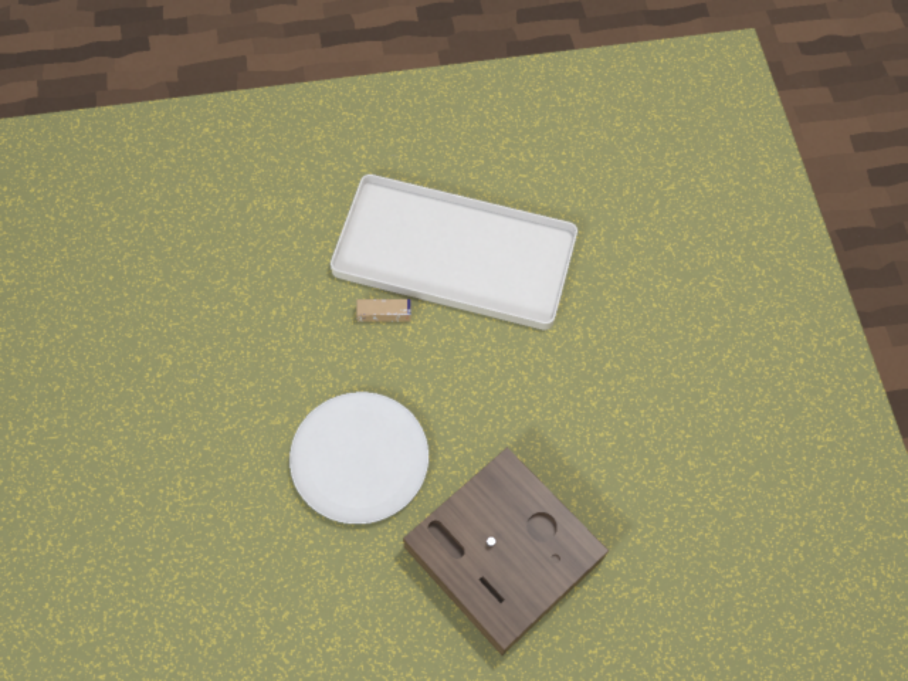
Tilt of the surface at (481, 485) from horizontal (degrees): 0 degrees
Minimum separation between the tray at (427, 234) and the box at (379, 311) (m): 0.010 m
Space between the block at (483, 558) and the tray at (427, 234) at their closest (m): 0.146 m
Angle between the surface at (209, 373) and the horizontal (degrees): 0 degrees
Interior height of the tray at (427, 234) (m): 0.013 m
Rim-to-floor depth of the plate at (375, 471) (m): 0.007 m
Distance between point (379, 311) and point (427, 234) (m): 0.112 m
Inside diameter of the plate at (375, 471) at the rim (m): 0.132 m
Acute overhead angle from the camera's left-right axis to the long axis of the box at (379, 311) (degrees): 1 degree
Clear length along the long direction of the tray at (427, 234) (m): 0.237 m
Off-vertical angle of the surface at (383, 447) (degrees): 90 degrees
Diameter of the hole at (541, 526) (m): 0.028 m
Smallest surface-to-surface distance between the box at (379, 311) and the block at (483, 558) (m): 0.176 m
